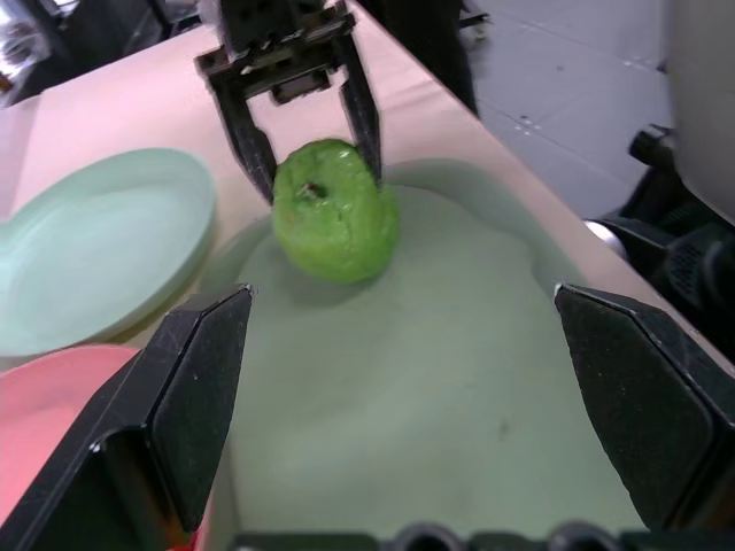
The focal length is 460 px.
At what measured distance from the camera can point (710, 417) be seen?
0.060 m

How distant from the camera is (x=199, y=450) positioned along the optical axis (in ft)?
0.235

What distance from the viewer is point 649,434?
72 millimetres

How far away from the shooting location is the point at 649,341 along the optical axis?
71mm

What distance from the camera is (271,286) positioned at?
27.3 cm

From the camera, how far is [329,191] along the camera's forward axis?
217mm

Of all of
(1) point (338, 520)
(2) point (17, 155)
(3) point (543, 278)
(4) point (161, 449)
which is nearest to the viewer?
(4) point (161, 449)

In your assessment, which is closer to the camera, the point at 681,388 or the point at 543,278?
the point at 681,388

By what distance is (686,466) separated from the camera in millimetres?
64

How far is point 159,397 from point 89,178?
40.1cm

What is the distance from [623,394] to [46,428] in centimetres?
28.9

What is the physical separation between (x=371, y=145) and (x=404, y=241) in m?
0.064

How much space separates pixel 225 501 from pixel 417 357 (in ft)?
0.362

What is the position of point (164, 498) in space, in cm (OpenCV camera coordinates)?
(-2.9, 3.2, 6.5)

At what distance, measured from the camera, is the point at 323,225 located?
217mm

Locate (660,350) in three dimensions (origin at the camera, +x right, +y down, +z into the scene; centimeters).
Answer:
(4.5, 1.1, 6.9)

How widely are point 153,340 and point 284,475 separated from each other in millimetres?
155

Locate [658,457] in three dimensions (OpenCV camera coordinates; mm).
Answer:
(46, 28, 70)

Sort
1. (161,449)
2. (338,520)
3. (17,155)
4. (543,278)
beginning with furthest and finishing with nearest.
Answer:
1. (17,155)
2. (543,278)
3. (338,520)
4. (161,449)

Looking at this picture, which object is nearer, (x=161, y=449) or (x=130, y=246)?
(x=161, y=449)

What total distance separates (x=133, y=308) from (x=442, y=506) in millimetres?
202

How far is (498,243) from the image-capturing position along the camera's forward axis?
25.3cm
